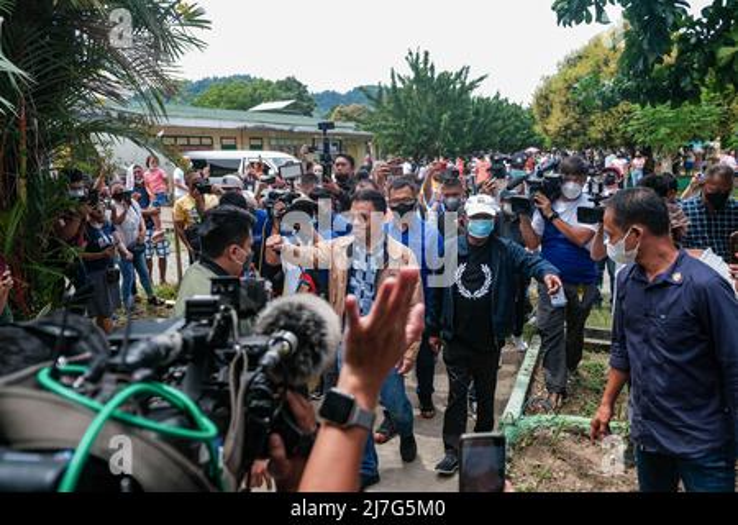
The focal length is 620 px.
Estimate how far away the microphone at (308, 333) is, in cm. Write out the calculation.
Edge pixels: (297, 293), (297, 387)
True size across the view ≈ 23.9 cm
Size in the image = 387 - 293 = 94 px
Depth = focal length · true size / size in the image = 620 · 23.9 / 94 = 157.6 cm
